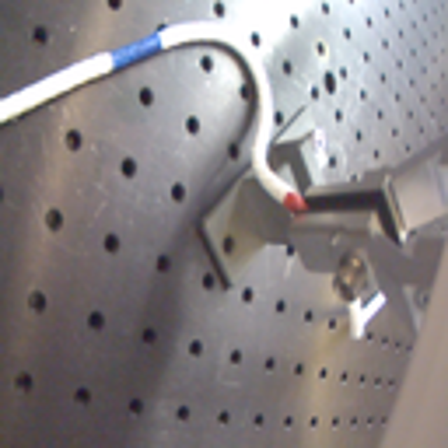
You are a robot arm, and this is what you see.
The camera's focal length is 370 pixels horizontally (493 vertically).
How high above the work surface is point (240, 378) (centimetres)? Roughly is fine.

approximately 0 cm

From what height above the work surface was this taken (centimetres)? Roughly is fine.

approximately 14 cm

